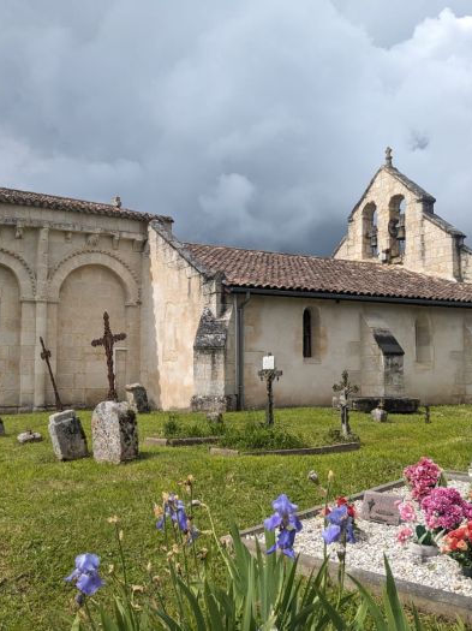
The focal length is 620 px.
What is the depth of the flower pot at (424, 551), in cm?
567.6
